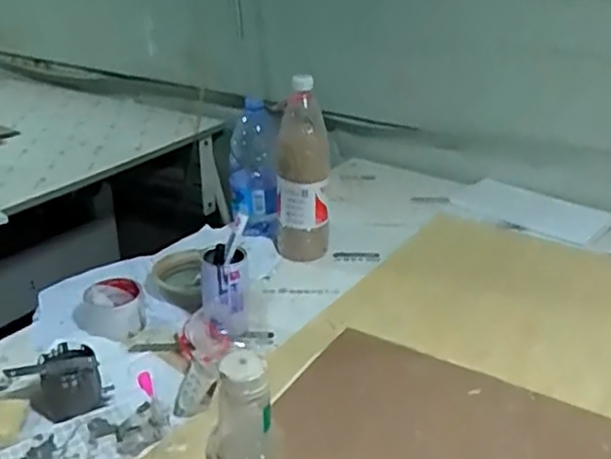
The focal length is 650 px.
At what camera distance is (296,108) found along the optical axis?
1.029 metres

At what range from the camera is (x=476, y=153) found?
1.513m

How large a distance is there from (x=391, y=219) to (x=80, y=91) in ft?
3.329

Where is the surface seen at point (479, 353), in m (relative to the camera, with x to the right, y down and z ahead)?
(0.230, 0.163, 0.858)

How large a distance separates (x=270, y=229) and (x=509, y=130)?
630mm

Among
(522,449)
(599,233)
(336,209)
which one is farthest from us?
(336,209)

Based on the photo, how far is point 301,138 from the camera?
1054 millimetres

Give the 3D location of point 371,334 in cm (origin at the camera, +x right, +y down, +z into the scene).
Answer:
(9.1, 14.5, 89.9)

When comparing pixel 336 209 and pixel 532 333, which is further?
pixel 336 209

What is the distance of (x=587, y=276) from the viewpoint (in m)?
1.044

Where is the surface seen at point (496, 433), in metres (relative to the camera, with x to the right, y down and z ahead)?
(0.219, 0.233, 0.745)

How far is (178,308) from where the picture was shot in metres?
0.990

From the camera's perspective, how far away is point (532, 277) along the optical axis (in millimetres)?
1020

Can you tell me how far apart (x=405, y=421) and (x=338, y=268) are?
374mm

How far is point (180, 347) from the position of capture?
0.894m

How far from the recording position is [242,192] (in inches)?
45.67

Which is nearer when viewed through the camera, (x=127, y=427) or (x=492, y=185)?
(x=127, y=427)

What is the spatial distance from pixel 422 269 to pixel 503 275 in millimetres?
130

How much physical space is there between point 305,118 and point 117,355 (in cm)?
45.5

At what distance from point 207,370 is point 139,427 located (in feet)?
0.541

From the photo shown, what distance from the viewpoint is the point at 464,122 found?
1.476 meters

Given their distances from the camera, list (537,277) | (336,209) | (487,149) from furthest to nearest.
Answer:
1. (487,149)
2. (336,209)
3. (537,277)

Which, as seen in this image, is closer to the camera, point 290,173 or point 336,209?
point 290,173
